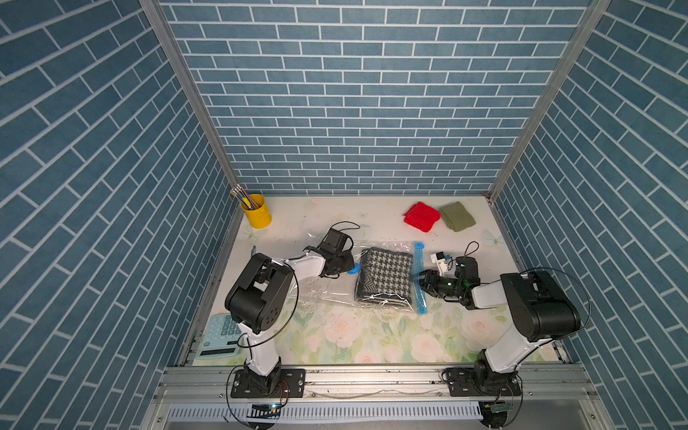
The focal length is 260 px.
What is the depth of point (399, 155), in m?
1.096
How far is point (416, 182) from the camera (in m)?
1.215
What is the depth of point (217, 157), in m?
1.063
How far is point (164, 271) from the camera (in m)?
0.767
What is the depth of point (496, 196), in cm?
125.0
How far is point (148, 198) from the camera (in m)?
0.708
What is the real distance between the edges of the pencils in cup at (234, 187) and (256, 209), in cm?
11.6
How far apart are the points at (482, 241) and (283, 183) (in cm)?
90.6
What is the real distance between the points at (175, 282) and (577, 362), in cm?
125.1
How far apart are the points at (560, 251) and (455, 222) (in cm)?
35.1
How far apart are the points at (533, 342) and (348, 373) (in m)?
0.509
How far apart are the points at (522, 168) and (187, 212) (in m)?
1.254
